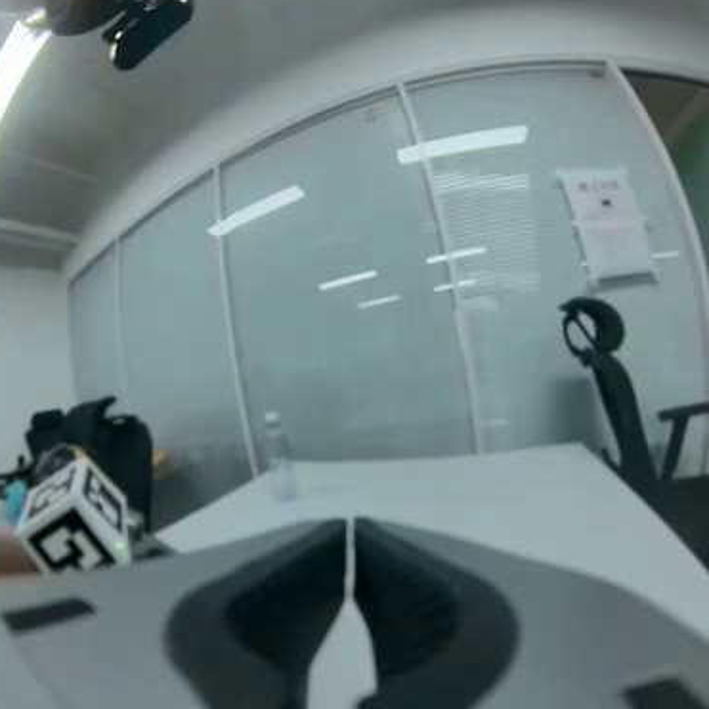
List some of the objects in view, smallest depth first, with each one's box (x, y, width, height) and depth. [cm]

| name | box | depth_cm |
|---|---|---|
| clear plastic bottle | [264, 411, 34, 92] | 70.6 |
| black office chair | [59, 397, 94, 132] | 70.8 |

